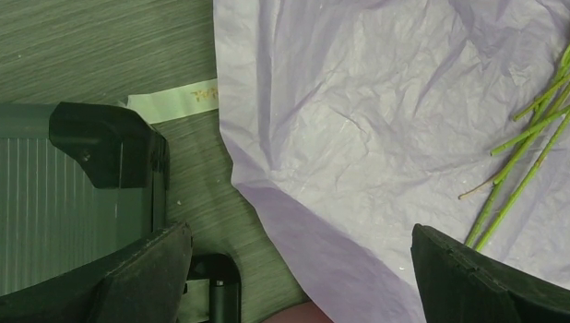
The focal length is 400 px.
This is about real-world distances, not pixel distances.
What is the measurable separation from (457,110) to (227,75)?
0.710ft

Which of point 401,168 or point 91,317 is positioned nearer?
point 91,317

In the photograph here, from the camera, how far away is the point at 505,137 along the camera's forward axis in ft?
1.225

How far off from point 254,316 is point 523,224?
26.9 centimetres

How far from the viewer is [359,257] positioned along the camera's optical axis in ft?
1.082

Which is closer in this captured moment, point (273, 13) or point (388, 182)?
point (273, 13)

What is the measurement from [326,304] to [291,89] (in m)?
0.158

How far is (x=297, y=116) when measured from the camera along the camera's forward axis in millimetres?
325

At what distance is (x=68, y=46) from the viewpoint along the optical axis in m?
0.335

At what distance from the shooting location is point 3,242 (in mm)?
223

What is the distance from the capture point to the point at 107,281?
8.8 cm

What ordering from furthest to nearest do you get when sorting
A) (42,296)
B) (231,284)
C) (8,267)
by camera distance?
(231,284)
(8,267)
(42,296)

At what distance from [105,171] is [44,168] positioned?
32mm

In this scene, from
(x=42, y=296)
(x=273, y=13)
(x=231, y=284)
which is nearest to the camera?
(x=42, y=296)

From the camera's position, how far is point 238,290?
321 millimetres

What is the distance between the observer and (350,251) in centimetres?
32.7

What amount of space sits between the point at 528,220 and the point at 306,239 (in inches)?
9.07

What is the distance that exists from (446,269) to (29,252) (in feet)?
0.722

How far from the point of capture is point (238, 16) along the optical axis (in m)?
0.272

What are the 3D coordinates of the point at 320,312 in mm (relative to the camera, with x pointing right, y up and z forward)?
(29, -120, 310)

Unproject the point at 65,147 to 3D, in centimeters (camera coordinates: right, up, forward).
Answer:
(-12.3, 0.8, 22.9)

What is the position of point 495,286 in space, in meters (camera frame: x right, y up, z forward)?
(0.045, -0.027, 0.081)

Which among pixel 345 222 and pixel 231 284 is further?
pixel 345 222
